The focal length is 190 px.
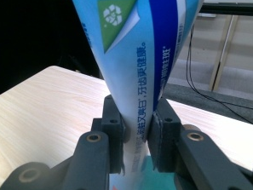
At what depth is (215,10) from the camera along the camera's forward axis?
899mm

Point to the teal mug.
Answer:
(164,182)

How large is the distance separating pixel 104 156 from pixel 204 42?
149.1 centimetres

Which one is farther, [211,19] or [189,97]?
[189,97]

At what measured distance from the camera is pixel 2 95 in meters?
0.56

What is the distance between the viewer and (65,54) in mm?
1331

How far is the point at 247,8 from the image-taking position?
0.83m

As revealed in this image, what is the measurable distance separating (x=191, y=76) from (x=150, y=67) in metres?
1.62

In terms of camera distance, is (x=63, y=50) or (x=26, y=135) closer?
(x=26, y=135)

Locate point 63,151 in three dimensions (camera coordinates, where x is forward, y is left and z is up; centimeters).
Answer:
(38.2, 13.3, -11.9)

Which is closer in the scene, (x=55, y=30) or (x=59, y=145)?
(x=59, y=145)

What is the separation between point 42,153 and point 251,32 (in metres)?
1.37

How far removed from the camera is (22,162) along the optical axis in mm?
365

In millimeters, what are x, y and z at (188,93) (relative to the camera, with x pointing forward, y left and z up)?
(1623, -531, 14)

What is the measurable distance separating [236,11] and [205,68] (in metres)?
0.66

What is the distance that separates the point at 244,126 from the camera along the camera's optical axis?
40.9 centimetres

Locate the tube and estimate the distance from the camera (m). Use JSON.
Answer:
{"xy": [136, 59], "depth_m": 0.062}

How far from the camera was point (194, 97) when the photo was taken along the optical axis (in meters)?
1.57

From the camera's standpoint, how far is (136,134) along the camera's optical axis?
0.291 ft
